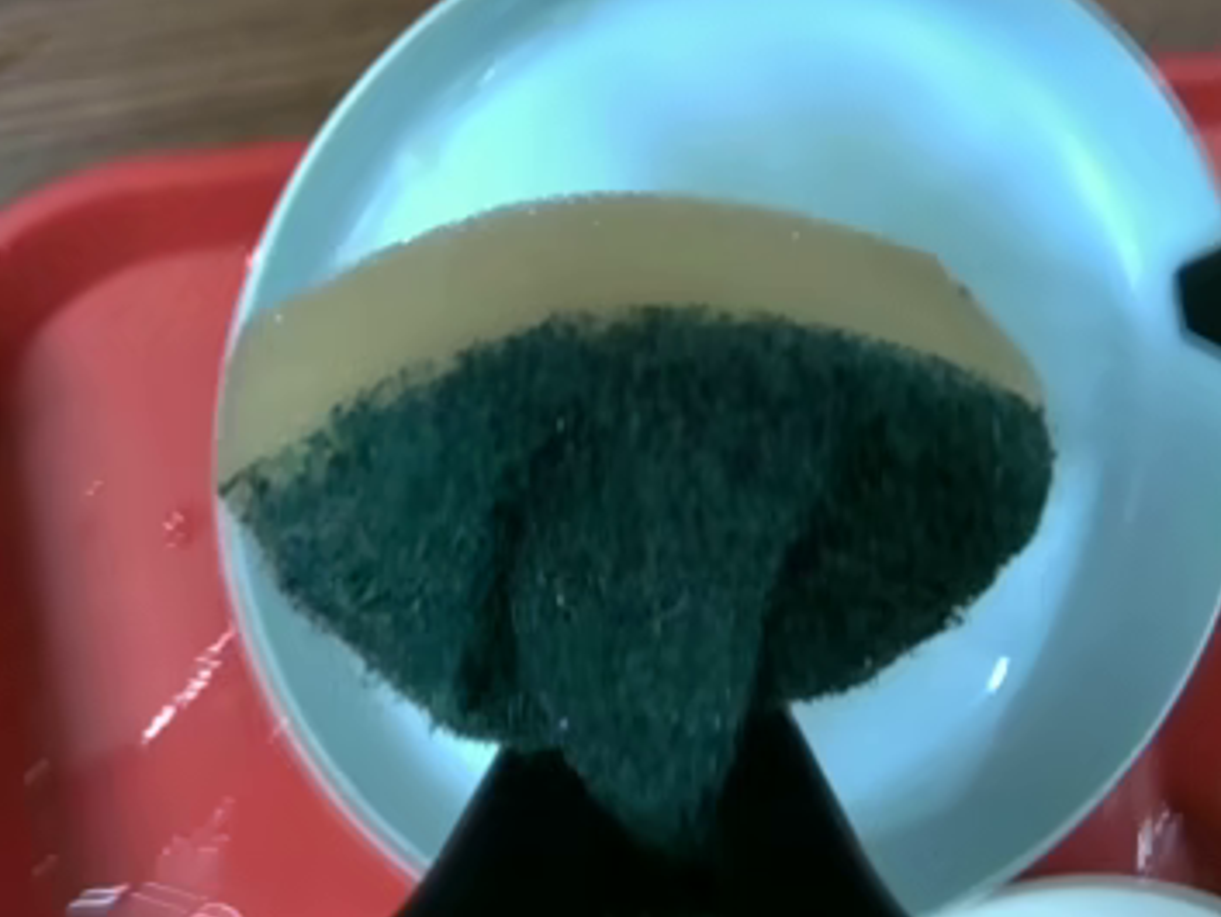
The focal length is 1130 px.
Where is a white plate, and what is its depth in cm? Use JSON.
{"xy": [779, 43], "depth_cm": 20.6}
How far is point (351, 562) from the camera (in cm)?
6.7
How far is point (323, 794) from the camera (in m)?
0.20
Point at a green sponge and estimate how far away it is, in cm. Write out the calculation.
Position in the image: (641, 520)
Endpoints: (420, 703), (833, 329)
Apparent span = sqrt((833 - 420)^2 + (703 - 329)^2) = 557 px
True span ≈ 3.6 cm
Distance from the camera = focal length * true span / apparent span = 1130 * 3.6 / 557 = 7.3 cm
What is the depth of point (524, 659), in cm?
7.3
